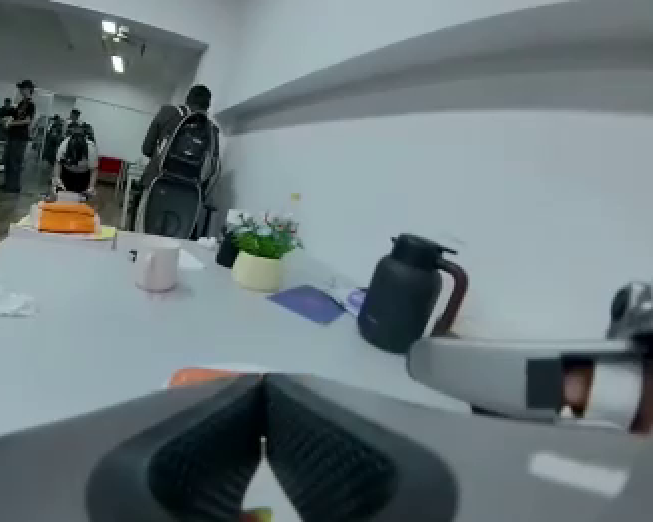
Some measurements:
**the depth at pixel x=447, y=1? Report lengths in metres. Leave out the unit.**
0.619

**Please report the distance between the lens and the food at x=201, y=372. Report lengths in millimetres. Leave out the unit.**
283

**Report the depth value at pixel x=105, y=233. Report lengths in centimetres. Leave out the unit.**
65.6

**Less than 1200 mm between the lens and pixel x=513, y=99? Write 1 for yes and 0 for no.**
1

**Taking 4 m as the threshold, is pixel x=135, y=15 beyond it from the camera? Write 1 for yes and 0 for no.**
0

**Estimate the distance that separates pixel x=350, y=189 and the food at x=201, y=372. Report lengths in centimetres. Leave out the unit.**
93.4

